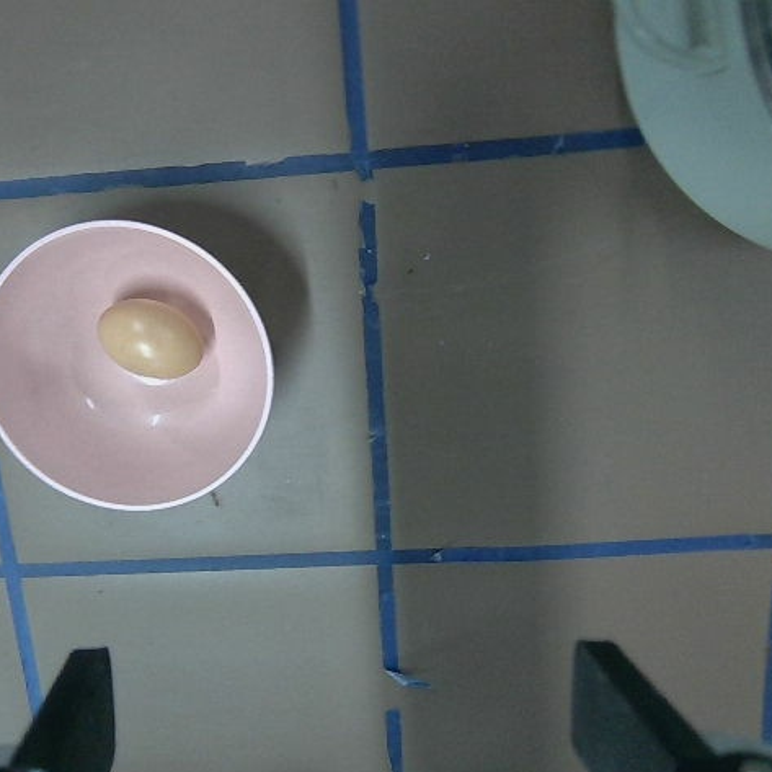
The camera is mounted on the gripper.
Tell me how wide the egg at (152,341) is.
5.7 cm.
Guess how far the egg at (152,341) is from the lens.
40.0 cm.
